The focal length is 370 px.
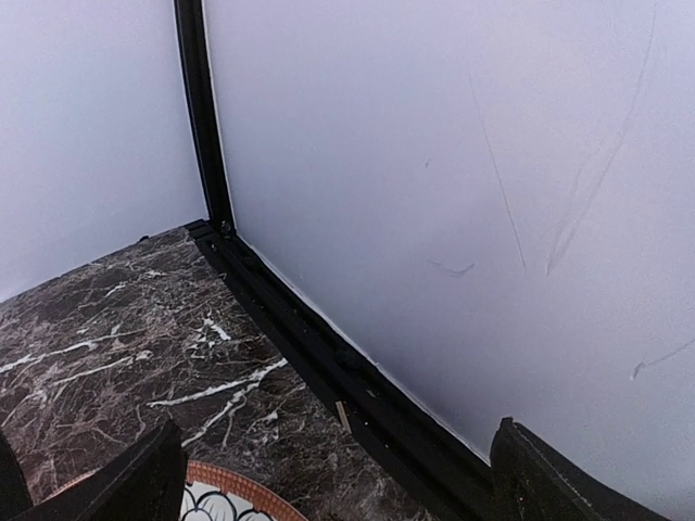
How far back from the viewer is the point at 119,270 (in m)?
0.401

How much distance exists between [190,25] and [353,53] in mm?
298

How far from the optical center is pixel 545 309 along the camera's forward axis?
16.9 cm

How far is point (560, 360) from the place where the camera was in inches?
6.61

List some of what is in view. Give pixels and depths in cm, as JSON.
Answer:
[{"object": "patterned plate", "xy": [223, 491], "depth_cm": 16.9}]

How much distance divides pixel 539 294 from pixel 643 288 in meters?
0.056

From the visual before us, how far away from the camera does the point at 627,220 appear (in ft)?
0.392

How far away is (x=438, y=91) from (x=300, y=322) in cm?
24.7

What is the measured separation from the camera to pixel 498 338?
0.201 metres

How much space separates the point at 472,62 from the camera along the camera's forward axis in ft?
0.497

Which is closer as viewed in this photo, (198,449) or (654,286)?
(654,286)

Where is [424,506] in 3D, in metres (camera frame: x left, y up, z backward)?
(-0.051, -0.145, -0.183)

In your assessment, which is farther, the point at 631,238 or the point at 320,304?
the point at 320,304

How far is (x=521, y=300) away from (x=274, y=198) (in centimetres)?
27.5

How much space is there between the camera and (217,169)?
48.6cm

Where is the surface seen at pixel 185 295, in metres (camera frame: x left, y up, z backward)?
(0.155, -0.035, -0.357)

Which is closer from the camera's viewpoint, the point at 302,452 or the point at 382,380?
the point at 302,452

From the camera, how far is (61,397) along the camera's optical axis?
244 mm
